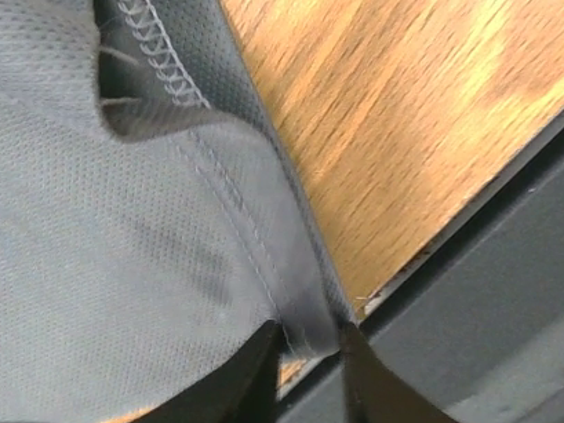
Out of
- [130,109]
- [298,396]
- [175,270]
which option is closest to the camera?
[130,109]

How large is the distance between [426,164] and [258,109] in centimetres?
4.1

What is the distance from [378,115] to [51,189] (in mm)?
76

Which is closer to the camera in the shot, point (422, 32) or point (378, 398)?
point (378, 398)

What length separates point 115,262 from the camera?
0.450 feet

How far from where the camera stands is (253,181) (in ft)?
0.41

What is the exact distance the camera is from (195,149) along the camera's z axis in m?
0.12

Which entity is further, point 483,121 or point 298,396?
point 298,396

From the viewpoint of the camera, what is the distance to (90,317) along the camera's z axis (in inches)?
5.77

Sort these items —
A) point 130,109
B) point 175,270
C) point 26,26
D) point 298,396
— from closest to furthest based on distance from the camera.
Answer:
point 26,26, point 130,109, point 175,270, point 298,396

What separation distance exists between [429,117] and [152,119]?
59 millimetres

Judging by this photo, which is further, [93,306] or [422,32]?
[93,306]

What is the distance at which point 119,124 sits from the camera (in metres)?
0.10

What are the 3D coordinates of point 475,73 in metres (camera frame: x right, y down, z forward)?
(0.042, -0.030, 0.116)

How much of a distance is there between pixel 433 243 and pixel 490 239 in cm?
1.5

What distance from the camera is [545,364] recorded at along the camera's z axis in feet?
0.51

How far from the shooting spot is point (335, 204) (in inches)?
5.23

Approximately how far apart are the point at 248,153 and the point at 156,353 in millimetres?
67

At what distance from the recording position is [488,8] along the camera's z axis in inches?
4.30

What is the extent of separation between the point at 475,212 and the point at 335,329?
0.157 ft

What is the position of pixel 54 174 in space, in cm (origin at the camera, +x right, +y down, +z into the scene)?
(-5.0, -0.8, 12.6)

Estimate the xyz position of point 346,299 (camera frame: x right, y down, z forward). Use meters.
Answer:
(0.018, 0.024, 0.144)

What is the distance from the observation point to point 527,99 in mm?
118
